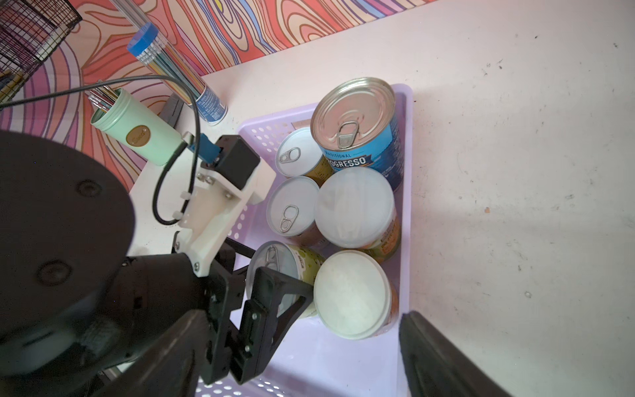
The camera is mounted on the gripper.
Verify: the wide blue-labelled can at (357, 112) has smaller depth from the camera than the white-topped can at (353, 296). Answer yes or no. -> no
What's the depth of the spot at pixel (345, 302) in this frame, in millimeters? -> about 189 millimeters
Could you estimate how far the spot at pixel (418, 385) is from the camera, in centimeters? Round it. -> about 8 centimeters
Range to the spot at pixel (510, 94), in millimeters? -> about 278 millimeters
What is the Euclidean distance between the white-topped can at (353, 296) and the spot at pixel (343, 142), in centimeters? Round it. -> about 13 centimeters
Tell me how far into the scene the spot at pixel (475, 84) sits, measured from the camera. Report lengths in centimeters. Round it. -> about 31 centimeters
